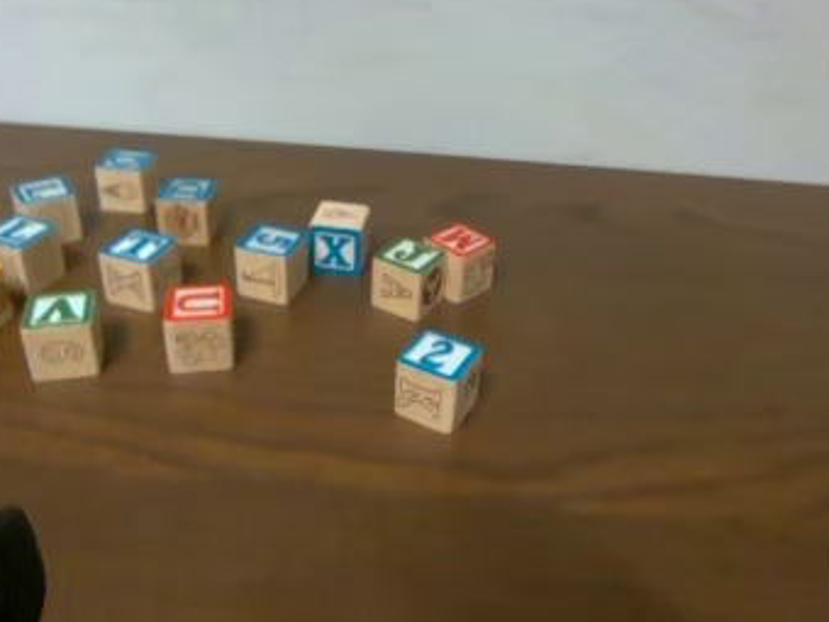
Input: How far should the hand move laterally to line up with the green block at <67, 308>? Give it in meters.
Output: That's 0.165 meters left.
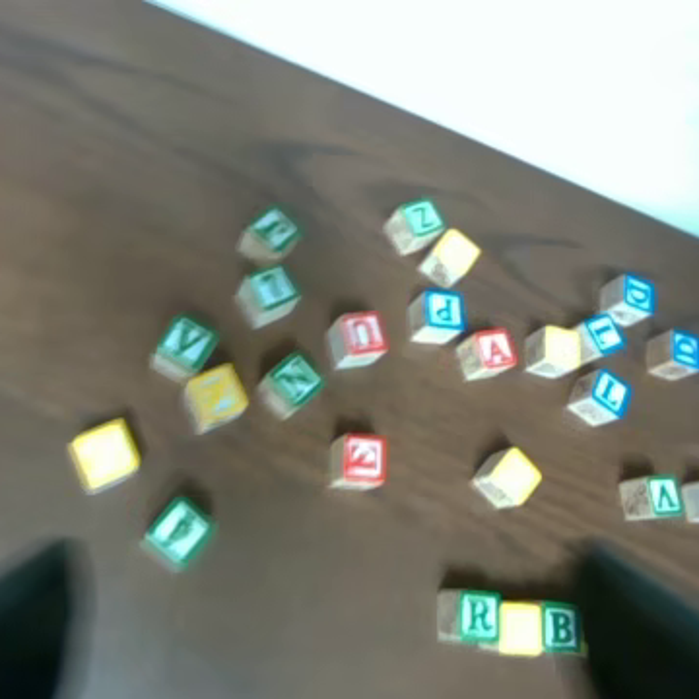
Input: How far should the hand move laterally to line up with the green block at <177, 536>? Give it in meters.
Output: That's 0.080 meters left.
